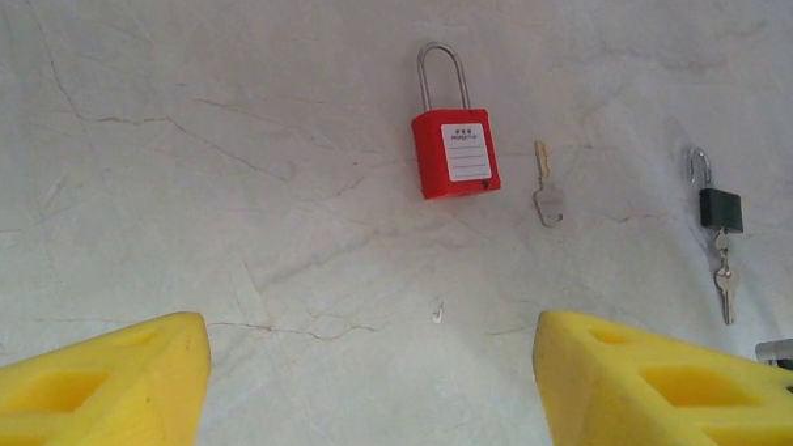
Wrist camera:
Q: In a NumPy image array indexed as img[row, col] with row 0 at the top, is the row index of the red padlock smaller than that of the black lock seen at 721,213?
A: yes
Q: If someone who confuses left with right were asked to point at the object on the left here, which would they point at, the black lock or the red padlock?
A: the black lock
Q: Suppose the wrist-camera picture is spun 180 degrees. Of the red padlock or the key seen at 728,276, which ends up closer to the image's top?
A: the key
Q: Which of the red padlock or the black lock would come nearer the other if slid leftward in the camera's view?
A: the black lock
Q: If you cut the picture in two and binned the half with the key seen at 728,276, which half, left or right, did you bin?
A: right
